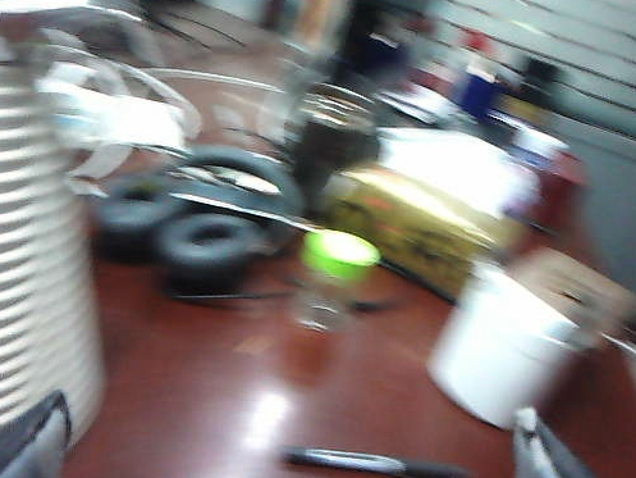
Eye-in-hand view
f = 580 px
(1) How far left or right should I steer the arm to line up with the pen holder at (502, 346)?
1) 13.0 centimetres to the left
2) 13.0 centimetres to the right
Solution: 2) 13.0 centimetres to the right
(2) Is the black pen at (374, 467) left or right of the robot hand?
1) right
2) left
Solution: 1) right
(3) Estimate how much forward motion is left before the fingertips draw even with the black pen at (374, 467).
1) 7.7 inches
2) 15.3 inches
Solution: 1) 7.7 inches
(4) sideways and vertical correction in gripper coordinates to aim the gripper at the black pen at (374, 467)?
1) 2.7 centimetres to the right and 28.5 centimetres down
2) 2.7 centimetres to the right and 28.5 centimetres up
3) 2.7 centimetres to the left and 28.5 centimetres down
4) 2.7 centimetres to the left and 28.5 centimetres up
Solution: 1) 2.7 centimetres to the right and 28.5 centimetres down
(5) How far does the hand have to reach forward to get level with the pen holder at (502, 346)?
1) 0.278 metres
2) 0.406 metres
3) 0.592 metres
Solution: 1) 0.278 metres
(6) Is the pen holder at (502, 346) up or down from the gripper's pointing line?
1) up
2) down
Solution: 2) down
